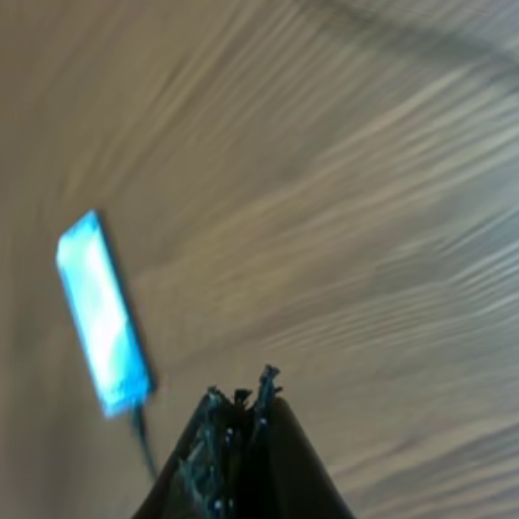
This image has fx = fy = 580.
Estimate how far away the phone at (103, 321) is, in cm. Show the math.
Actual span ≈ 16.4 cm
Endpoints: (73, 226), (131, 409)
Apparent span = √((131 - 73)² + (409 - 226)²) = 192 px
Depth = focal length · actual span / apparent span = 580 · 16.4 / 192 = 49.5 cm
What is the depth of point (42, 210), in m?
0.563
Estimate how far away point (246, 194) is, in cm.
38.3
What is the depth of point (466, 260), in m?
0.288
